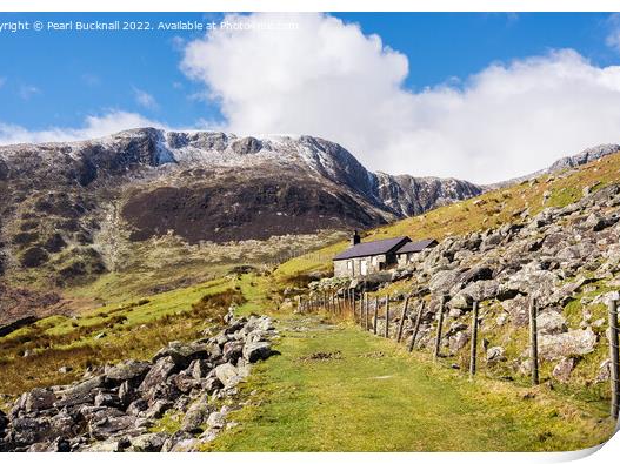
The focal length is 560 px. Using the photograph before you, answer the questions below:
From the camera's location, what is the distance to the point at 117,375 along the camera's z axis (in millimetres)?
31966

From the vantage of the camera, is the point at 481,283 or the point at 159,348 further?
the point at 159,348

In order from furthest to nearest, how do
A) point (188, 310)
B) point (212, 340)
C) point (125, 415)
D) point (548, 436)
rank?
1. point (188, 310)
2. point (212, 340)
3. point (125, 415)
4. point (548, 436)

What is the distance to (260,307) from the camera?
58528 millimetres

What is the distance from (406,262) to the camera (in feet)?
253

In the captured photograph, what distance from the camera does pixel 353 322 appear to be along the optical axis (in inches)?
1621

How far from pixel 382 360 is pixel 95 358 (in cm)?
2631

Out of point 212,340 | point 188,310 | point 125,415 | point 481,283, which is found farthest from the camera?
point 188,310

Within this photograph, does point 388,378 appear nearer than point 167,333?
Yes

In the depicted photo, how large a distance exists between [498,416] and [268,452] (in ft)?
22.6

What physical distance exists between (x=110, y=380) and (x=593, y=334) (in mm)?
25186

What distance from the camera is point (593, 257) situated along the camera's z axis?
92.6ft

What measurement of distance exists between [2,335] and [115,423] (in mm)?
53751

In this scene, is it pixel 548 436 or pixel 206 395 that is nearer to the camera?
pixel 548 436

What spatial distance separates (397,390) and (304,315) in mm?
31117

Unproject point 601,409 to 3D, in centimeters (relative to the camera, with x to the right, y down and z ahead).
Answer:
(827, 504, 1575)

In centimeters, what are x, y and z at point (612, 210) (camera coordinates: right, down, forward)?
(2131, -149, 3914)

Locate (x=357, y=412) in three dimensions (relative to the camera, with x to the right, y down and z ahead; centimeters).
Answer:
(154, 591, 1832)

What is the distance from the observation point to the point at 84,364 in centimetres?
4173

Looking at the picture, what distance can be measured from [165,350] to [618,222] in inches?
1143

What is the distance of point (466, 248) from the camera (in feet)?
183

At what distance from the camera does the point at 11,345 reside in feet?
188

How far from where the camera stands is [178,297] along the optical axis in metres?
76.2
